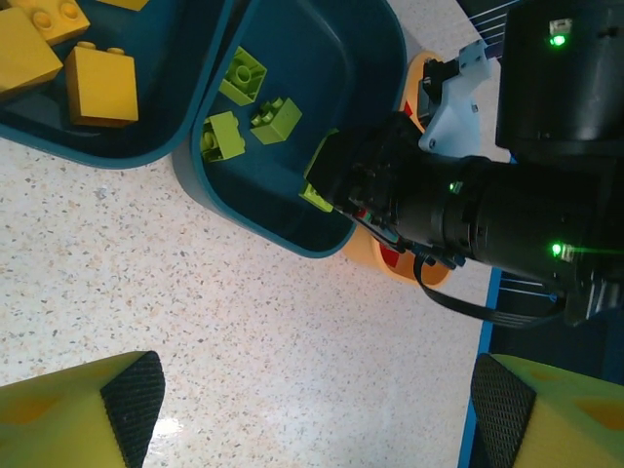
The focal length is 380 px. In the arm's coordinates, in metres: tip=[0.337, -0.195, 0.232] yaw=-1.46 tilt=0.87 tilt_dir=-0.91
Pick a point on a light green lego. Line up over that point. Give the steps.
Light green lego: at (244, 80)
Spot straight below the gripper: (85, 270)
Error right in the image ≈ 0.112 m
Error up in the image ≈ 0.144 m
Image right, in the arm's axes = (cos(yaw), sin(yaw)) = (cos(-1.46), sin(-1.46)) = (0.111, -0.994)
Image up, in the arm's axes = (-sin(yaw), cos(yaw)) = (0.994, 0.111)
Move = error right × image right + error up × image up = 0.112 × (0.111, -0.994) + 0.144 × (0.994, 0.111) = (0.156, -0.095) m
Goal = tip + move = (0.337, -0.195) + (0.156, -0.095) = (0.493, -0.290) m
Length of the move = √(0.156² + (-0.095)²) = 0.183 m
Lined up already (within 0.02 m)? 0.183 ≥ 0.02, so no
